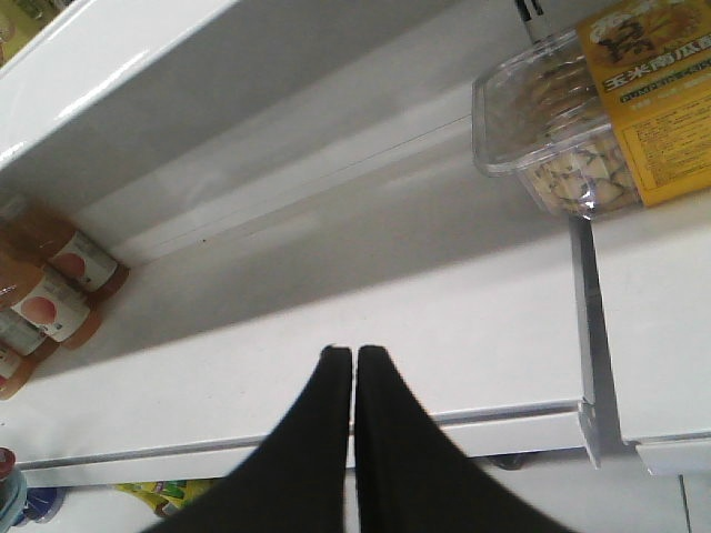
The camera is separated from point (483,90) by four hundred forty-eight millimetres.
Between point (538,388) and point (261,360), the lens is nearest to point (538,388).
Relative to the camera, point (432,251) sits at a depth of four hundred ninety-six millimetres.
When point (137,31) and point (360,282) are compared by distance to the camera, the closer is point (137,31).
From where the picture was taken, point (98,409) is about six hundred fifty-eight millimetres away.
